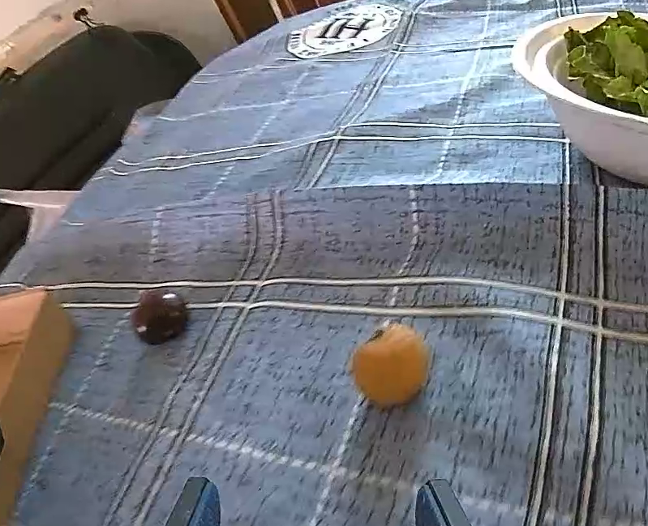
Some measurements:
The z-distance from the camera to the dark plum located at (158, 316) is 231 millimetres.
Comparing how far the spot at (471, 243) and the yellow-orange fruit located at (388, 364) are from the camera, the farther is the spot at (471, 243).
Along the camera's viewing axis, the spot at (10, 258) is 963 millimetres out.
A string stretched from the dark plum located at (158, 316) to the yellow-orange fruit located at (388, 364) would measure 123 millimetres.
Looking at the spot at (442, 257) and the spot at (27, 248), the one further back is the spot at (27, 248).
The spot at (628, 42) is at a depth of 193 millimetres.
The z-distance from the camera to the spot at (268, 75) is 461 millimetres.
